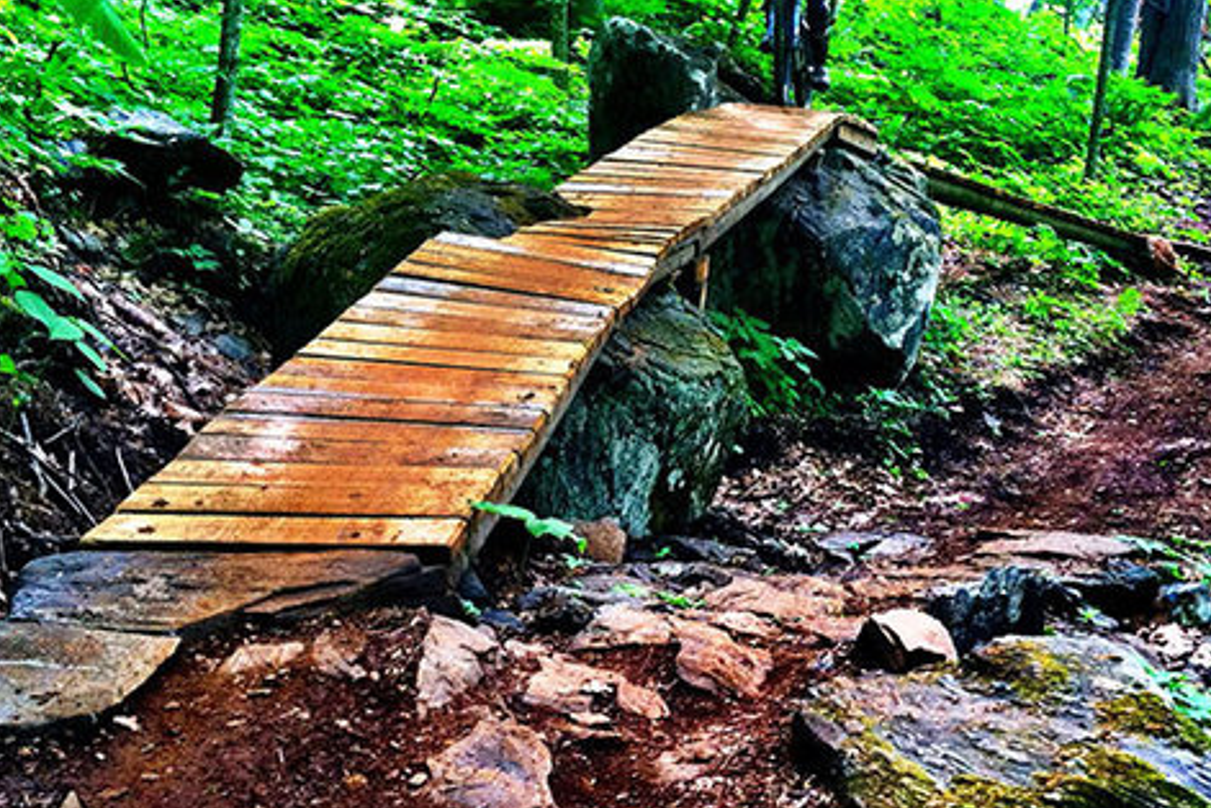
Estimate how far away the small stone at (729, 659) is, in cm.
373.3
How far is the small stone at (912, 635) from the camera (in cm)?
387.7
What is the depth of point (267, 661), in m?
3.182
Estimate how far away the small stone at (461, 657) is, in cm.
332.8
